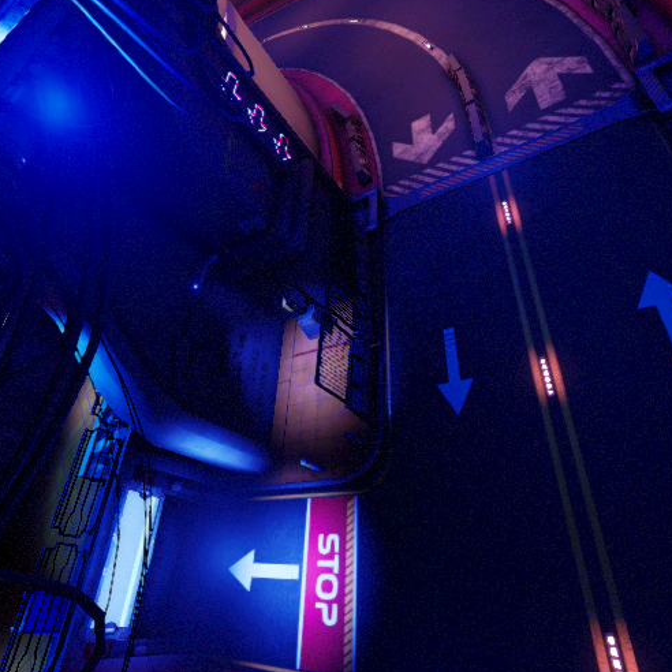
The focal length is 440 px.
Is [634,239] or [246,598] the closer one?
[634,239]

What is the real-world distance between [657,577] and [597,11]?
1969cm

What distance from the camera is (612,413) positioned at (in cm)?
1111

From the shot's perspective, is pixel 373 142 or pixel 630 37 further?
pixel 373 142

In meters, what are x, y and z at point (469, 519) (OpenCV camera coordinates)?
(3.41, 4.71, 11.84)

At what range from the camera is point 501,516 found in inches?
451

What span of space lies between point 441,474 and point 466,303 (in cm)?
550

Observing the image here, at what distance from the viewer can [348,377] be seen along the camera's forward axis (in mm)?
14317

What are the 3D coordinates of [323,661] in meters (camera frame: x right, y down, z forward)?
(-0.39, 8.64, 12.30)

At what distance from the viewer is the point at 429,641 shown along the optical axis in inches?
440

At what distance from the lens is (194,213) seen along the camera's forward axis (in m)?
14.1

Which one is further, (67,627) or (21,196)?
(67,627)

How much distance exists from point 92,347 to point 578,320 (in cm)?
1216

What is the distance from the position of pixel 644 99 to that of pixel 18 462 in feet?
63.0

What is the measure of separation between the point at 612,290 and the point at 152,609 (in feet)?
54.1

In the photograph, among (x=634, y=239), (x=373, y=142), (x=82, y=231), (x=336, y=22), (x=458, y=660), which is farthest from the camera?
(x=336, y=22)

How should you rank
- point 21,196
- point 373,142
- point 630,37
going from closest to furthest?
point 21,196, point 630,37, point 373,142

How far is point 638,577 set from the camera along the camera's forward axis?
9.65m

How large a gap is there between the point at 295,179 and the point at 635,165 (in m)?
11.0

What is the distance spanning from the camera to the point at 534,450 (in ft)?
38.4

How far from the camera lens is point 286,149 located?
645 inches

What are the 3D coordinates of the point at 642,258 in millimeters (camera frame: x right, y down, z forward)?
(8392, -2169, 12258)

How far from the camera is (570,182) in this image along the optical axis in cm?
1452
